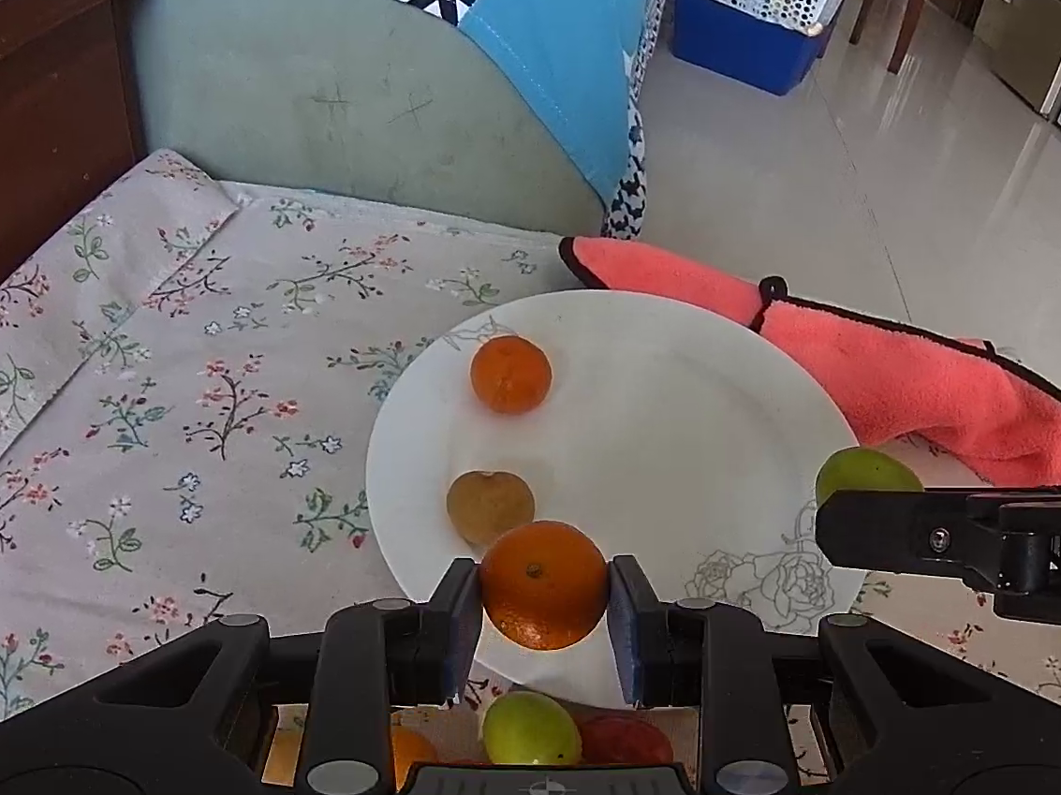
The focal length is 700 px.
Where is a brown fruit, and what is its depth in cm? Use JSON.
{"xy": [489, 507], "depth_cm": 24.2}
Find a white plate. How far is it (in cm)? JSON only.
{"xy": [671, 416], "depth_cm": 30.9}
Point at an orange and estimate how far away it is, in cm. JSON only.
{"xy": [542, 584], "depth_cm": 14.1}
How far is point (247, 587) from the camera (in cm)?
23.2
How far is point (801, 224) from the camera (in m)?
1.15
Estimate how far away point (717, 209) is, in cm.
114.5
